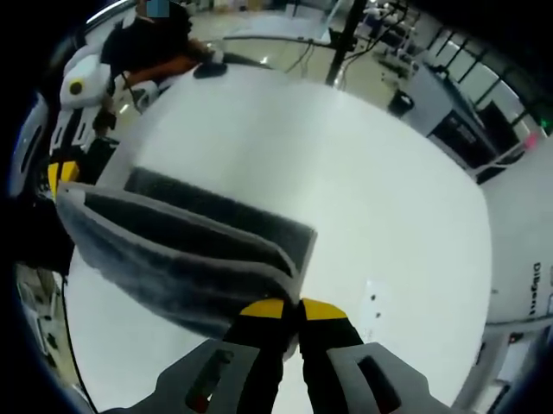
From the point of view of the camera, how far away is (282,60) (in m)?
1.652

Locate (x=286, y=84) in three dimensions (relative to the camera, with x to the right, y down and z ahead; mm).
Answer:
(-4, -325, 372)

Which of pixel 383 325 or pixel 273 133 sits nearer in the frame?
pixel 383 325

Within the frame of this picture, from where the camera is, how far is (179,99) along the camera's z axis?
31.2 cm

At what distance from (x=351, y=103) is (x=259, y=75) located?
248mm

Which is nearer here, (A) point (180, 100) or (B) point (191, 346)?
(B) point (191, 346)

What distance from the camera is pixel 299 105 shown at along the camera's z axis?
34.7 centimetres

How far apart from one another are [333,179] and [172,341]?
14.25 inches

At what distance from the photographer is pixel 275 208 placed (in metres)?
0.264

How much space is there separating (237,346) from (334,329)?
44 mm

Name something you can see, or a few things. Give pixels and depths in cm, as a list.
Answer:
- white table (380, 198): 30.2 cm

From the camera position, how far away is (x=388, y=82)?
190.3 centimetres

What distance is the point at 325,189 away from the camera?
0.946ft

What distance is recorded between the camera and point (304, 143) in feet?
1.025

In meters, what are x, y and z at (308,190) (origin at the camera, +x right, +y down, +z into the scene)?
(0.031, -0.038, 0.282)

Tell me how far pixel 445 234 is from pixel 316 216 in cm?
33.1

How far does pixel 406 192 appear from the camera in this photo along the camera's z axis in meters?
0.321

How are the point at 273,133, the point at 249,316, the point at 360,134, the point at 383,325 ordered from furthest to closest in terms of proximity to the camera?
the point at 360,134 > the point at 273,133 > the point at 383,325 > the point at 249,316
